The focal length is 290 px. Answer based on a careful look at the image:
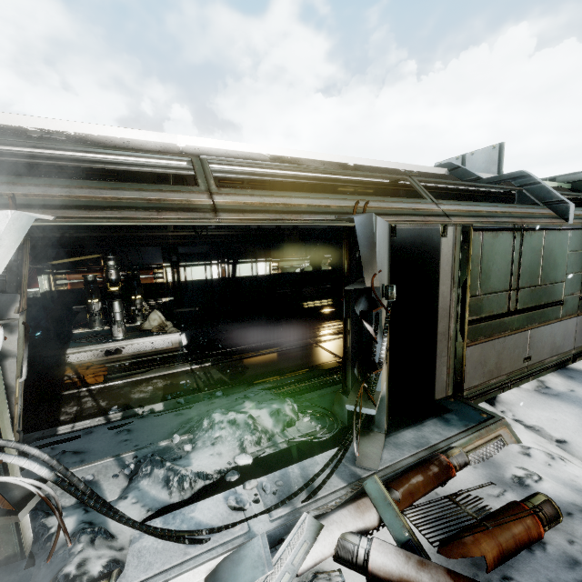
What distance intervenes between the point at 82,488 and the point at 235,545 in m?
1.30

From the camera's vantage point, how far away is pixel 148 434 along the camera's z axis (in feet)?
15.1

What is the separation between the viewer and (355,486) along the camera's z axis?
2967 millimetres

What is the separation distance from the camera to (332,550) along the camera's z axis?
8.11 ft

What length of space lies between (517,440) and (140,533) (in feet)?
15.0

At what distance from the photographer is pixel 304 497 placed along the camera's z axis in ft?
9.48

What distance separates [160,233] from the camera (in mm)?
8914

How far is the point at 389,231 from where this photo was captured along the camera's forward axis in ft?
11.5

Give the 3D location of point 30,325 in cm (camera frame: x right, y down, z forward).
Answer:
(-846, 111, 945)

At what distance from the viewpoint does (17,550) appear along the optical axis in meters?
2.37

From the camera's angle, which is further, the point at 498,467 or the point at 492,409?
the point at 492,409

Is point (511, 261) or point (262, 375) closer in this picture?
point (511, 261)

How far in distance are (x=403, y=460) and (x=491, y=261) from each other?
3.25 meters

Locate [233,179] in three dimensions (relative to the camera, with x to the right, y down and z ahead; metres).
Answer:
(-1.47, -2.84, 7.42)

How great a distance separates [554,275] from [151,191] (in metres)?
6.82

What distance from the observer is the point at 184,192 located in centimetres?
307

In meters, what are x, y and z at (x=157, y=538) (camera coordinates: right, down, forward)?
(-1.16, 2.15, 2.53)

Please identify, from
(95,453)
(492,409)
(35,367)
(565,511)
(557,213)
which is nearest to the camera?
(565,511)

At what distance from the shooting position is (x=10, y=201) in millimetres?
2225

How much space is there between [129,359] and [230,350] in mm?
2735

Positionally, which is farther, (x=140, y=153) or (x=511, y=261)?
(x=511, y=261)

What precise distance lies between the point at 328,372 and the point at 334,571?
14.5 ft

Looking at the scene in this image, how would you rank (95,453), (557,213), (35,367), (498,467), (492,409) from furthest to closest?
1. (35,367)
2. (557,213)
3. (492,409)
4. (95,453)
5. (498,467)
